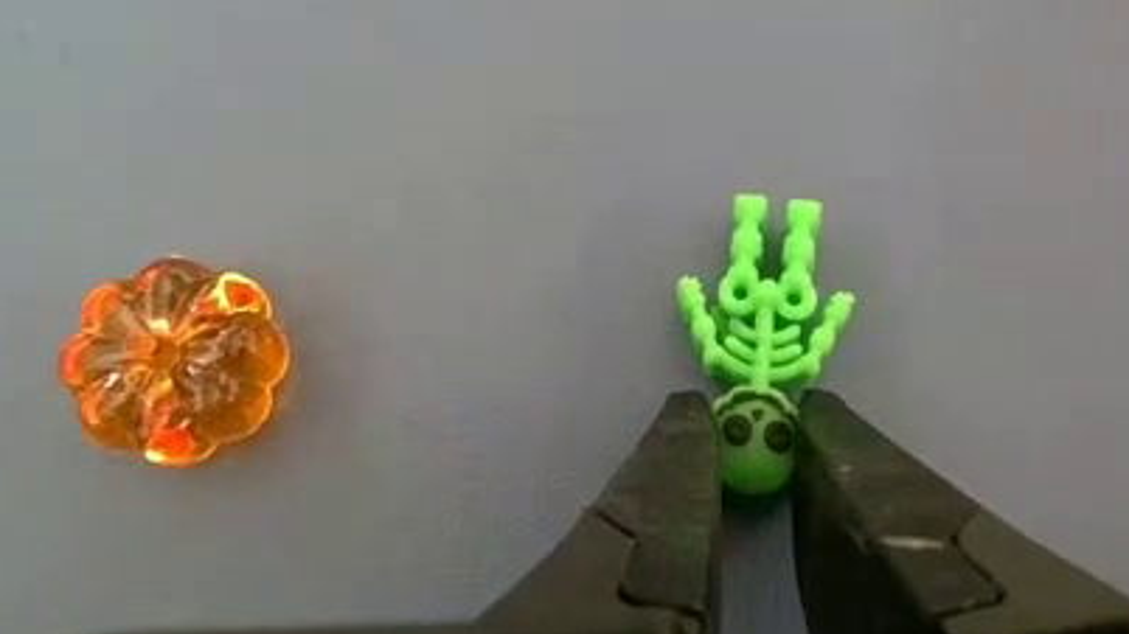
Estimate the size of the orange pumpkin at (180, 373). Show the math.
Real span ~ 2.1 cm
Opposite edges: (137, 275), (215, 452)
Apparent span = sqrt((215 - 137)**2 + (452 - 275)**2) = 193 px
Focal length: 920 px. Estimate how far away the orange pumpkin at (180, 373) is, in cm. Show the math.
Distance = focal length * real span / apparent span = 920 * 2.1 / 193 = 10.0 cm
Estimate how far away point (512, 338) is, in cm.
10.7
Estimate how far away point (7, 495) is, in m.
0.098
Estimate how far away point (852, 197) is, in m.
0.115
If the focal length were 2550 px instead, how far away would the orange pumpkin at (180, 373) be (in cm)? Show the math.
Distance = focal length * real span / apparent span = 2550 * 2.1 / 193 = 27.7 cm
